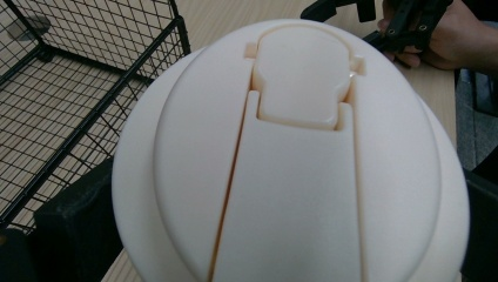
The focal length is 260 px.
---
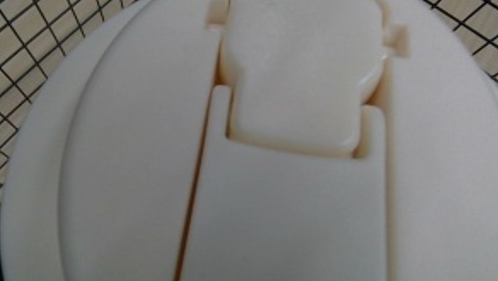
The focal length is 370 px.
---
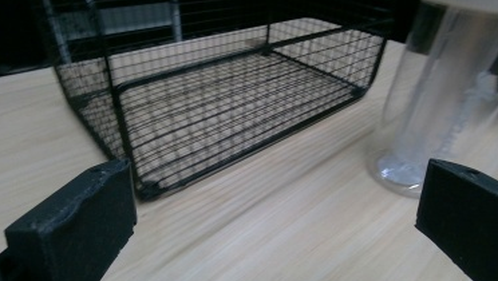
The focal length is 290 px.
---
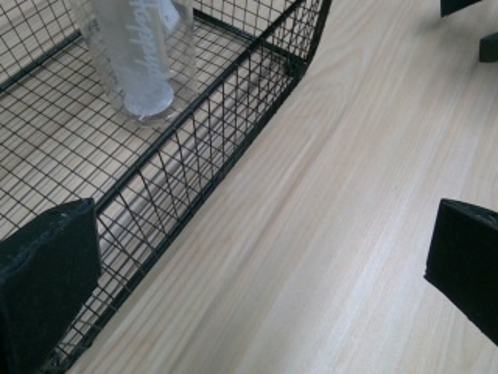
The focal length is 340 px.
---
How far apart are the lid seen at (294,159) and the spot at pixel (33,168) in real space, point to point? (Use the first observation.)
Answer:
Just about 11.0 inches.
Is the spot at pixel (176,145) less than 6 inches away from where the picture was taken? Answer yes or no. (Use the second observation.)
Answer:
Yes.
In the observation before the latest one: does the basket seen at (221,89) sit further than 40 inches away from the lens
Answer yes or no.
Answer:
No.
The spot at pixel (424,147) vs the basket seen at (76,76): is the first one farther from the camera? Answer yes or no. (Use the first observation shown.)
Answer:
No.
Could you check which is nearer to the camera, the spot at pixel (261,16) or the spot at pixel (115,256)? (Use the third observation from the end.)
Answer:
I'd say the spot at pixel (115,256).
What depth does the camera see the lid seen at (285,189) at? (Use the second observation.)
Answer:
2.3 inches or so.
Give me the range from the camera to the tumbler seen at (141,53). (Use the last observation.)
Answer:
About 8.0 inches.
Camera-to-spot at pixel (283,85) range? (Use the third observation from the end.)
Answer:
That's 2.6 inches.
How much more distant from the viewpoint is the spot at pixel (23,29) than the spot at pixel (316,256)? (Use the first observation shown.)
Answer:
Around 11.0 inches, I think.
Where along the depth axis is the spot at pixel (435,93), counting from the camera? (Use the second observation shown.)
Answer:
Maybe 2.7 inches.
